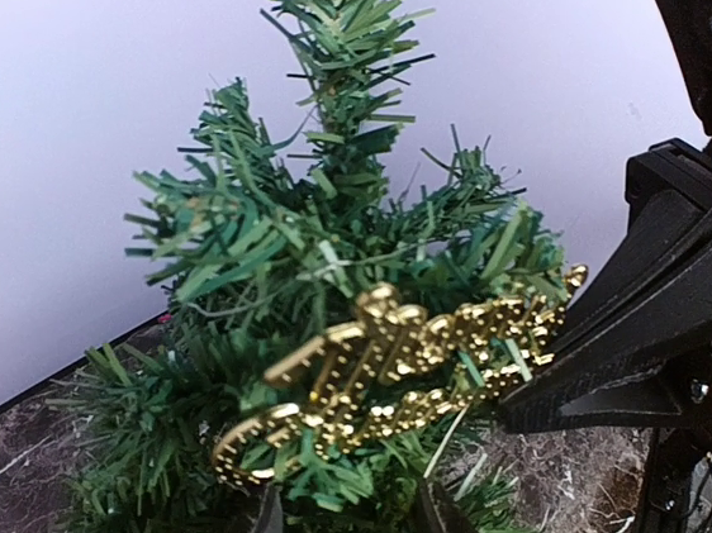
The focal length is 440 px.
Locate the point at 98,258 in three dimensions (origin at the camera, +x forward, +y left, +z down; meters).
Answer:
(0.518, 0.349, -0.012)

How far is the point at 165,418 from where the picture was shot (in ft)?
0.33

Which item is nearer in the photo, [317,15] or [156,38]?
[317,15]

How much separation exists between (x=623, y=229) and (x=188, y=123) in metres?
0.68

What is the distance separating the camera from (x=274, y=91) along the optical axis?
665mm

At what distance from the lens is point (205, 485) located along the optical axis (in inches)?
3.84

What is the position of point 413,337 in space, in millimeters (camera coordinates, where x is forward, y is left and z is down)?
(81, -11, 13)

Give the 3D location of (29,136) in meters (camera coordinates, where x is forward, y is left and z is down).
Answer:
(0.377, 0.364, -0.149)

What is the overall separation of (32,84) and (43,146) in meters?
0.07

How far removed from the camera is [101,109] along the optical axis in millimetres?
441

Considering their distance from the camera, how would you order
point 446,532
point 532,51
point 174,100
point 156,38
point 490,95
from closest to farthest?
point 446,532 → point 156,38 → point 174,100 → point 532,51 → point 490,95

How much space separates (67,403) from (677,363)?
1.966 feet

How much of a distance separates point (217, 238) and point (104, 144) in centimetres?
49.6

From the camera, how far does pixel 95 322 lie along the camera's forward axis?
1.796ft

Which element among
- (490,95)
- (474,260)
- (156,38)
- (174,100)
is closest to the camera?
(474,260)

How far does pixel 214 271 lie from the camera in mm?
83

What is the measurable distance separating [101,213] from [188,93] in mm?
201

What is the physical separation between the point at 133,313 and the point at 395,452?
2.025 feet

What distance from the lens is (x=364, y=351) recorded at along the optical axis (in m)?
0.08

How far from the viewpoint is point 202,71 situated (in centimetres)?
53.8

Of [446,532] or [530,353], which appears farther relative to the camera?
[530,353]

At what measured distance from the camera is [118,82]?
444mm

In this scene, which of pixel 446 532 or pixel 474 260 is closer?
pixel 446 532
